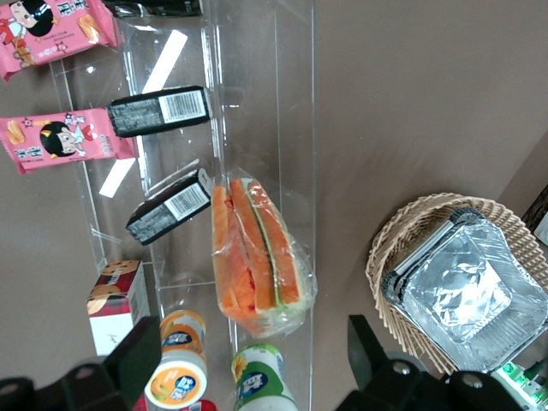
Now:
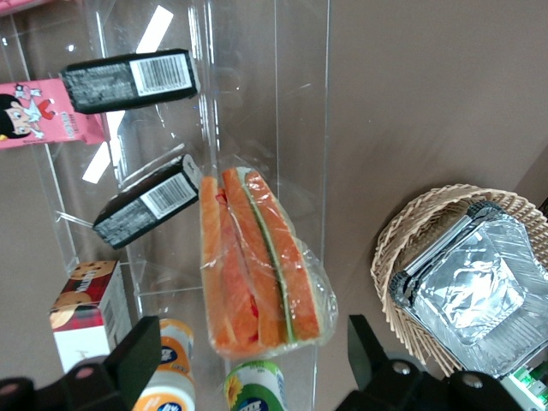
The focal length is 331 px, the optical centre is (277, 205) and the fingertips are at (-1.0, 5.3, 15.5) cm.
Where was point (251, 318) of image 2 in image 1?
[249, 290]
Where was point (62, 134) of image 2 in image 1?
[99, 153]
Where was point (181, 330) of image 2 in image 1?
[194, 319]
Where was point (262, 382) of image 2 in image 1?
[264, 360]
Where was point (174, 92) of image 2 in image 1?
[192, 119]
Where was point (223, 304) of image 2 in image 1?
[229, 279]
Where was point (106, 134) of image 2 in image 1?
[135, 152]
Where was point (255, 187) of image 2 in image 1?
[256, 194]
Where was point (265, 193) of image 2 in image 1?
[264, 198]
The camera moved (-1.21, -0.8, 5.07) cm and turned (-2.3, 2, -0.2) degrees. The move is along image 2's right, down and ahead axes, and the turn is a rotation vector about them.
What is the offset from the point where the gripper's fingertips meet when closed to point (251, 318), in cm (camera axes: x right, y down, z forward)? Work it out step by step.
In image 1: (249, 290)
Lens distortion: small
With the camera's turn undone = (249, 290) rotated by (2.3, -2, 0.2) degrees = (237, 276)
Parallax in y = 276 - 318 = -42 px
Pixels from centre = 276 - 205 = 71 px
Depth = (focal length * move down - pixels from centre * move ahead) / parallax = (331 * (-0.8) - 71 * 5.07) / (-42) = (-264.8 - 359.97) / (-42) = -624.77 / (-42) = 14.9 cm
Right of the camera = (x - centre x) * depth / focal length = (251 - 277) * 14.9 / 331 = -1.2 cm
Down from the camera = (y - centre y) * depth / focal length = (318 - 205) * 14.9 / 331 = 5.1 cm
Offset = (right, down, depth) - fingertips = (-1.2, 5.1, 14.9) - (-1.0, 5.3, 15.5) = (-0.2, -0.2, -0.6) cm
Would closing now pinch that exact spot? yes
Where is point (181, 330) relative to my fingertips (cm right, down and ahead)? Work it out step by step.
In image 1: (194, 319)
Lens distortion: small
With the camera's turn undone = (194, 319) rotated by (2.3, -2, 0.2) degrees = (182, 305)
Parallax in y = 305 - 330 = -25 px
Pixels from centre = 305 - 205 = 100 px
Depth = (focal length * move down - pixels from centre * move ahead) / parallax = (331 * (-0.8) - 100 * 5.07) / (-25) = (-264.8 - 507) / (-25) = -771.8 / (-25) = 30.9 cm
Right of the camera = (x - centre x) * depth / focal length = (181 - 277) * 30.9 / 331 = -9.0 cm
Down from the camera = (y - centre y) * depth / focal length = (330 - 205) * 30.9 / 331 = 11.7 cm
Offset = (right, down, depth) - fingertips = (-9.0, 11.7, 30.9) - (-1.0, 5.3, 15.5) = (-8.0, 6.4, 15.4) cm
Would closing now pinch that exact spot? no
